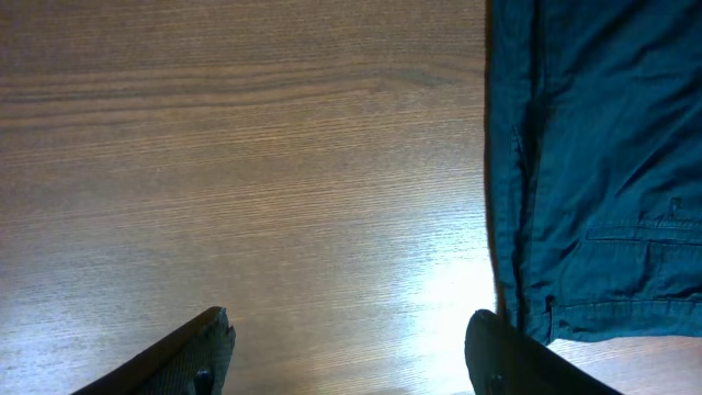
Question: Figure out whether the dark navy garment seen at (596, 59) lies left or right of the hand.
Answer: Right

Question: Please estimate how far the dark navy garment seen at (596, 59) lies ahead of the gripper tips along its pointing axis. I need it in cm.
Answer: About 21.8 cm

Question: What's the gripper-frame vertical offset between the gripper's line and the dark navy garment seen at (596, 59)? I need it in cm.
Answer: Up 5.5 cm

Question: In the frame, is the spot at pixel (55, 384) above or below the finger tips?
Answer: Below

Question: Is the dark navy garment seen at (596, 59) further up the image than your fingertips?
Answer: Yes

